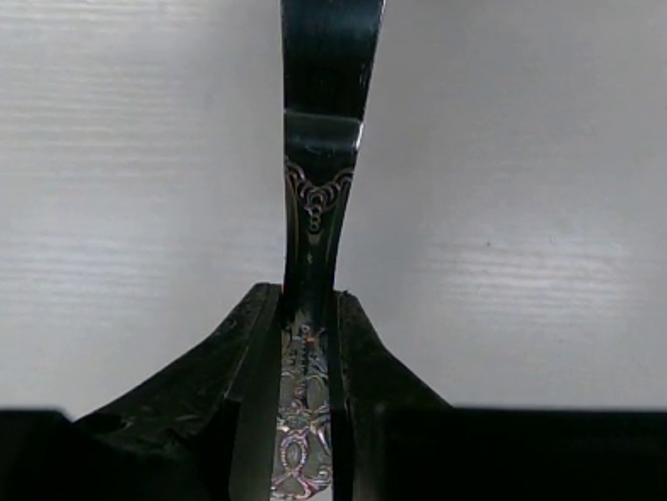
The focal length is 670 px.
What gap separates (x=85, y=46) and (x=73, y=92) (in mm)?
17

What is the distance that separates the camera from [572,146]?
0.270 meters

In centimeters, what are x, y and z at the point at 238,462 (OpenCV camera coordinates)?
(-1.2, 2.7, 8.7)

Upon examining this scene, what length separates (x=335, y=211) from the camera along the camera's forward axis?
0.437 feet

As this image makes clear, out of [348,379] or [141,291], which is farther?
[141,291]

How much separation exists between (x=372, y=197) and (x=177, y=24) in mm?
99

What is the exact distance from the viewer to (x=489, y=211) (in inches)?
10.93

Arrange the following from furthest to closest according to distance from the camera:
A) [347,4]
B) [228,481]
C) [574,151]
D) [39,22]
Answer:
[574,151] → [39,22] → [347,4] → [228,481]

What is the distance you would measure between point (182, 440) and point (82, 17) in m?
0.206

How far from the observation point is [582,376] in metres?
0.318

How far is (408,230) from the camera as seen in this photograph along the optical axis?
0.909 feet

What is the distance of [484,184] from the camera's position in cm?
27.2

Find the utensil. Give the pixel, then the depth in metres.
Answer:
[335, 19], 0.109 metres

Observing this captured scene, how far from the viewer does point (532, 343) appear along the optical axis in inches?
12.10

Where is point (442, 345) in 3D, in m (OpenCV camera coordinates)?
(0.049, 0.043, 0.302)

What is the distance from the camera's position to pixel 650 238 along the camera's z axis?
29.1 cm

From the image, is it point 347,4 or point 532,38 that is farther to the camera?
point 532,38

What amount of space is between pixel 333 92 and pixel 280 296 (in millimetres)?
48
